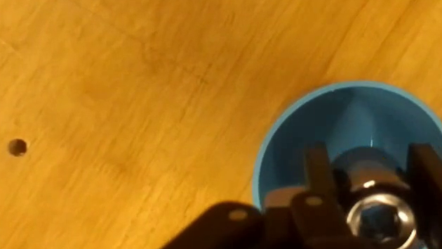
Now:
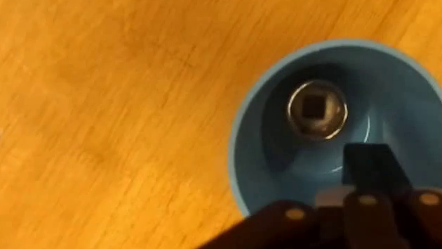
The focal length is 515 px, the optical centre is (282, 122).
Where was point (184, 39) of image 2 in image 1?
[200, 58]
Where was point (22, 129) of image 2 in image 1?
[49, 142]
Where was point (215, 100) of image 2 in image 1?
[230, 114]
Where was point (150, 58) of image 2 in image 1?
[169, 76]
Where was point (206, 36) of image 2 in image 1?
[221, 55]
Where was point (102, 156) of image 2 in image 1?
[124, 166]
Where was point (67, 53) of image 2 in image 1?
[91, 71]
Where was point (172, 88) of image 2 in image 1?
[189, 103]
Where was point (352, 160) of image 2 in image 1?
on the gripper
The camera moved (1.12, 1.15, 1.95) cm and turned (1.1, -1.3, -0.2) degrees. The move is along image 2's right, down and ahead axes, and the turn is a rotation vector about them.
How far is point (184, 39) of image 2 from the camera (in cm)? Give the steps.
Match in image 1: (200, 58)
Lens distortion: small
Corrected for the turn = (200, 58) rotated by (-1.1, 1.3, 0.2) degrees = (212, 68)
Shift in y = 68 − 39 = 29 px
Pixels from centre = 68 − 122 = -54 px
Depth = (focal length × move down − pixels from centre × move ahead) / shift = (515 × 1.15 − (-54) × 1.95) / 29 = (592.25 − (-105.3)) / 29 = 697.55 / 29 = 24.1 cm
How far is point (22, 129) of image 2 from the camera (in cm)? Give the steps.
Match in image 1: (49, 142)
Lens distortion: small
Corrected for the turn = (49, 142) rotated by (-1.1, 1.3, 0.2) degrees = (63, 151)
Shift in x = 63 − 22 = 41 px
Pixels from centre = 63 − 282 = -219 px
Depth = (focal length × move right − pixels from centre × move ahead) / shift = (515 × 1.12 − (-219) × 1.95) / 41 = (576.8 − (-427.05)) / 41 = 1003.85 / 41 = 24.5 cm
